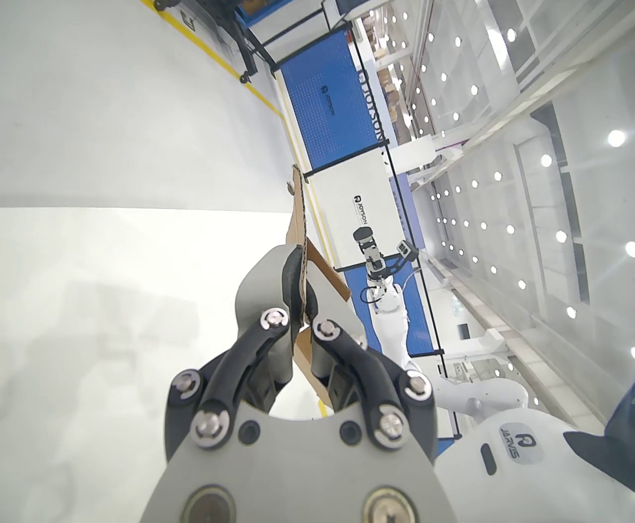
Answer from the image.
What distance is pixel x=353, y=388 from the camera at?
0.07 meters
I'd like the distance from the camera to pixel x=443, y=116.
4.74 meters
How far would I have to move to get from pixel x=443, y=116 to pixel x=162, y=123 in a straight line?
5.59 meters
